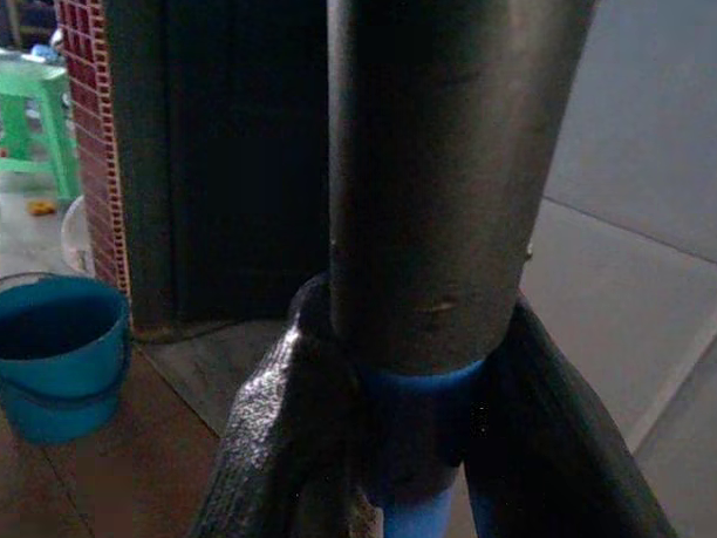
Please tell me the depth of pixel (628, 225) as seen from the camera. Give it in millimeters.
381 mm
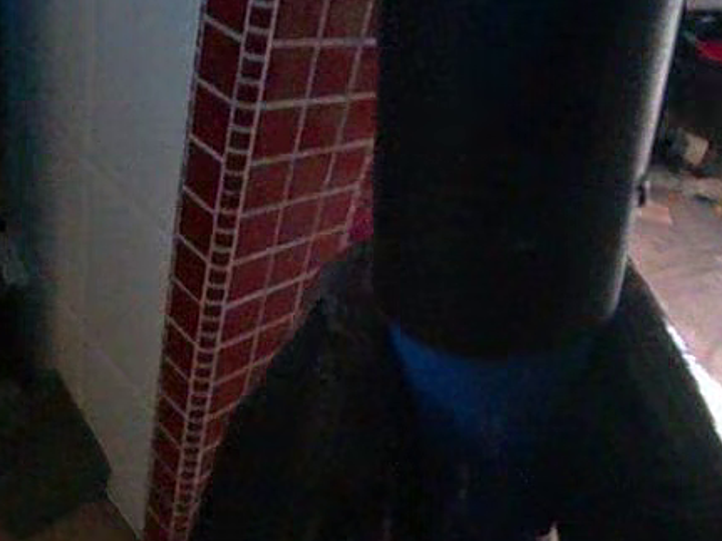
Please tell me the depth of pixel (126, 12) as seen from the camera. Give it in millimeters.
599 mm
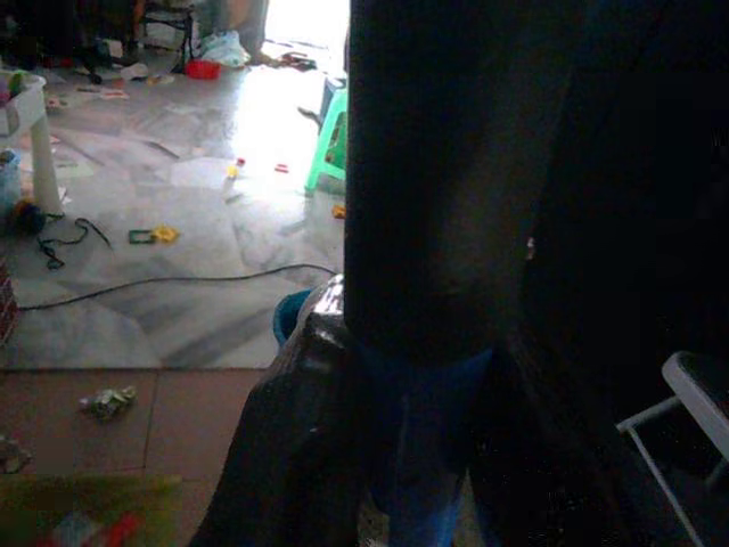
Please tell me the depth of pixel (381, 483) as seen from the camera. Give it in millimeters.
81 mm
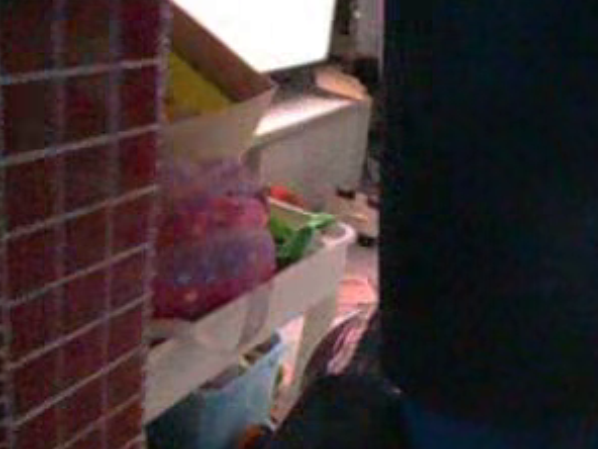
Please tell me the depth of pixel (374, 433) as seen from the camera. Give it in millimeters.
73 mm
